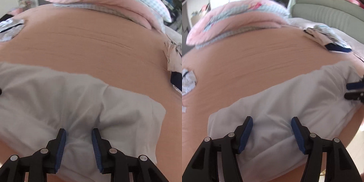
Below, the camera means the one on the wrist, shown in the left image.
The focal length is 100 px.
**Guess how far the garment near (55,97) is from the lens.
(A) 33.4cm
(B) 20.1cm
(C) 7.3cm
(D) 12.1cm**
(D)

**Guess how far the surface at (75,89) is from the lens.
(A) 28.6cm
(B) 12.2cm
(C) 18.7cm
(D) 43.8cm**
(B)

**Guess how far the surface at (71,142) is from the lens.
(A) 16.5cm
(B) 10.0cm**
(B)

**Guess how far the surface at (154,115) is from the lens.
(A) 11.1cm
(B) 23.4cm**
(A)

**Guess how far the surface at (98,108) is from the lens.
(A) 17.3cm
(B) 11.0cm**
(B)

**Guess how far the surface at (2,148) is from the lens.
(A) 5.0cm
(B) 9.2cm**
(B)

